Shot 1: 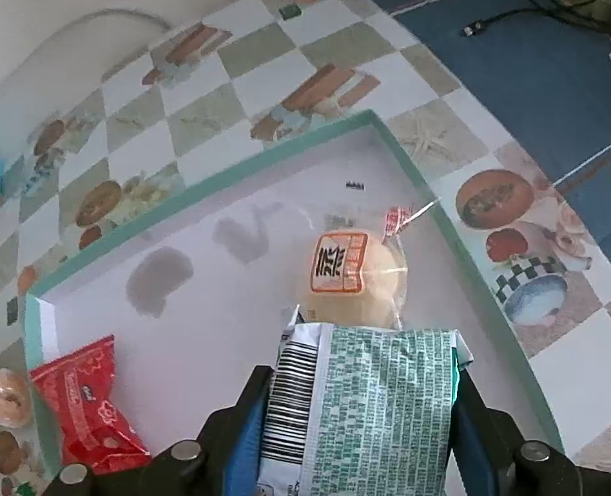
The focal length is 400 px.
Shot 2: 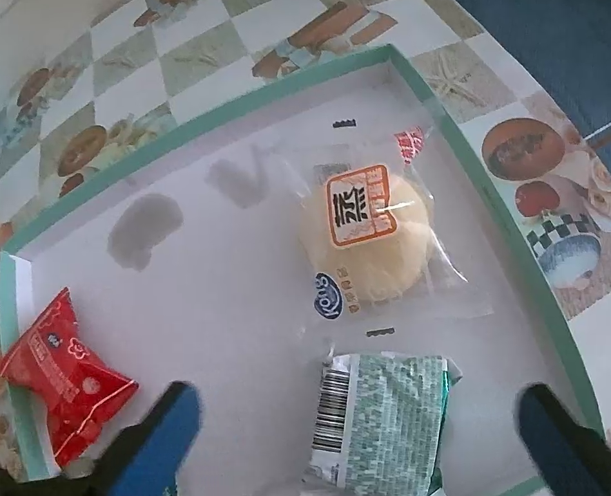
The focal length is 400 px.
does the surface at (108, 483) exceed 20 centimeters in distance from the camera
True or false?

false

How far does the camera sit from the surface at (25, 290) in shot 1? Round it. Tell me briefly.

Looks like 30 centimeters.

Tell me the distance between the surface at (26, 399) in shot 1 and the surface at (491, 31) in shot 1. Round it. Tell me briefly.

Just about 50 centimeters.

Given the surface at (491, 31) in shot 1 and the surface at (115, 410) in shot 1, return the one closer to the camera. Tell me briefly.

The surface at (115, 410) in shot 1, it seems.

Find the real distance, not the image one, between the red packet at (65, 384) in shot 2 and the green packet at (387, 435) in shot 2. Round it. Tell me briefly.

It comes to 16 centimeters.

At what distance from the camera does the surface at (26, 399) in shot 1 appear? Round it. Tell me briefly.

The surface at (26, 399) in shot 1 sits about 25 centimeters away.

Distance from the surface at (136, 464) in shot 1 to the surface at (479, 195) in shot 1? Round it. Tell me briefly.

~27 centimeters

